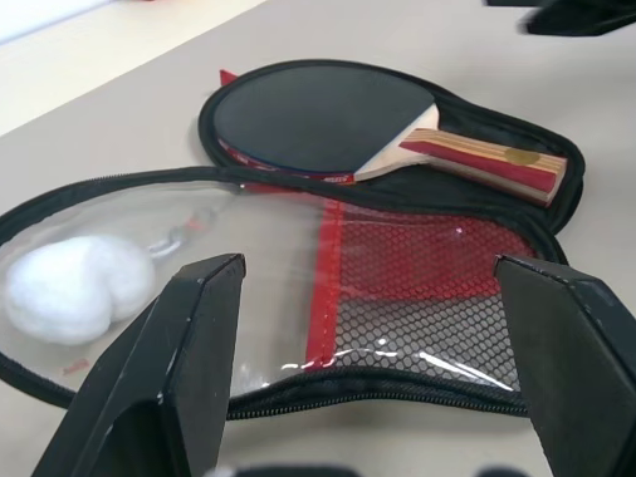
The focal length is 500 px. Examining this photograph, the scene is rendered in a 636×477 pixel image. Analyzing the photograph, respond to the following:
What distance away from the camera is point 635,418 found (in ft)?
0.197

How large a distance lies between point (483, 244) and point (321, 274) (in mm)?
83

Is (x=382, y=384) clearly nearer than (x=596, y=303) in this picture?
No

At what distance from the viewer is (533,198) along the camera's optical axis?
0.920 ft

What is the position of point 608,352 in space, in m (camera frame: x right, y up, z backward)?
(0.039, -0.015, -0.065)

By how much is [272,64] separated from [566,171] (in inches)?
10.73

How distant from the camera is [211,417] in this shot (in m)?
0.075

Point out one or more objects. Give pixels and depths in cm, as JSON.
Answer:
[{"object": "soft black fabric case", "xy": [345, 300], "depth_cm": 21.3}]

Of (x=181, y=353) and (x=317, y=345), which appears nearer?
(x=181, y=353)

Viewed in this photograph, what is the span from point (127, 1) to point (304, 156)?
1.610ft

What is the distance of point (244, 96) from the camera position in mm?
407

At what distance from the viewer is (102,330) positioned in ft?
0.674

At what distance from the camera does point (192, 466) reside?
2.63 inches

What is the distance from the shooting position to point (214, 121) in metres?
0.374

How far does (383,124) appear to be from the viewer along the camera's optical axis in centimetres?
36.5

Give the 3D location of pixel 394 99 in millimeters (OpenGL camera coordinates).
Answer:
(60, 111, -391)

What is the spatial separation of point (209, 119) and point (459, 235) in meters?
0.221

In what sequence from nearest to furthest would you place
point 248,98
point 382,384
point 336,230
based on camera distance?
1. point 382,384
2. point 336,230
3. point 248,98
